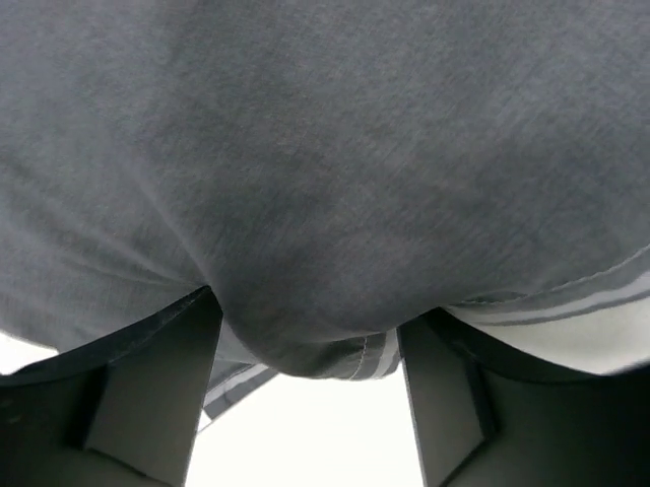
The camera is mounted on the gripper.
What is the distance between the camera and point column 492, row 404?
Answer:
63 mm.
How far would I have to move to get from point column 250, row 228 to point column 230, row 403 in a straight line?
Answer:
201 mm.
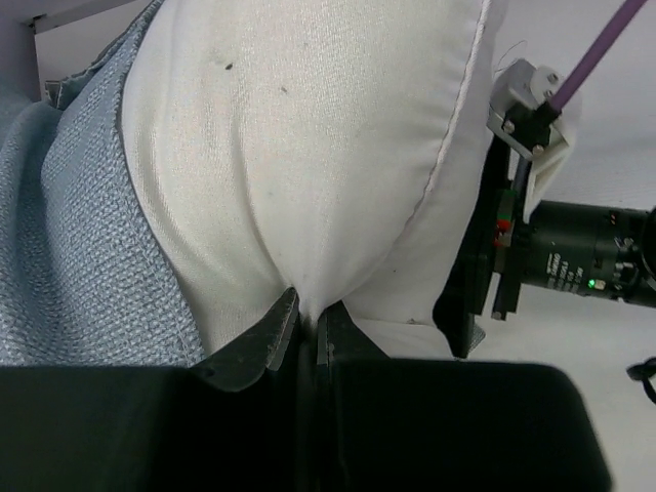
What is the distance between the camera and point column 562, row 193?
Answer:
375 mm.
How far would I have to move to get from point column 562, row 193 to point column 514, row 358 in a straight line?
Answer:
164 mm.
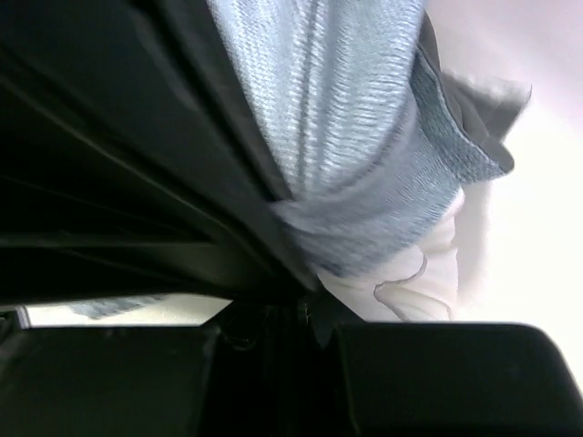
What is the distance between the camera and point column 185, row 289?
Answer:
83 mm.
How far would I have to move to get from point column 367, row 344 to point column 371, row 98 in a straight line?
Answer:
96 mm.
